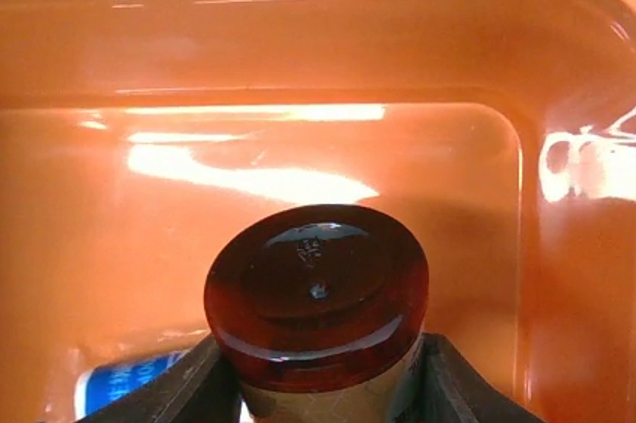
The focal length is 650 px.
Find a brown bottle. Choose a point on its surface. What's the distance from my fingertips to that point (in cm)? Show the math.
Where the fingertips would meet: pixel (331, 341), depth ≈ 14.9 cm
Brown bottle: pixel (315, 288), depth ≈ 12.7 cm
Forward = object depth - fingertip depth = 12.7 - 14.9 = -2.2 cm
Right of the fingertips ≈ -0.2 cm
Down from the fingertips ≈ -1.3 cm
Total distance = sqrt(forward^2 + right^2 + down^2) = sqrt((-2.2)^2 + (-0.2)^2 + (-1.3)^2) = 2.6 cm
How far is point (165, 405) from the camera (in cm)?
9.5
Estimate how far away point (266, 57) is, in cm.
16.8
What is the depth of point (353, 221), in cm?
14.0
